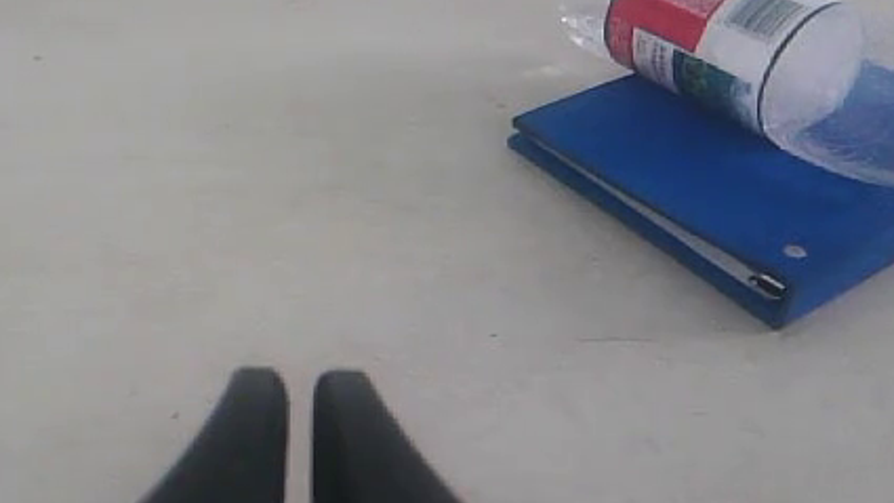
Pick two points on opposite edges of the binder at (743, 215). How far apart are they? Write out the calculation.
Real size ≈ 15.4 cm
Opposite edges: (512, 134), (887, 266)
Size in pixels = √((887 - 512)² + (266 - 134)²) = 398 px
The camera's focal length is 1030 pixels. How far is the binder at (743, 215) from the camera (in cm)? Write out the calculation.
Distance = focal length × real size / size in pixels = 1030 × 15.4 / 398 = 39.9 cm
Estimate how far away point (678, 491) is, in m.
0.31
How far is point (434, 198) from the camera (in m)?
0.44
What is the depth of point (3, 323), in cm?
36.7
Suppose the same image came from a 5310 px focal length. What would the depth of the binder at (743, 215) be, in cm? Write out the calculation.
Distance = focal length × real size / size in pixels = 5310 × 15.4 / 398 = 205.5 cm
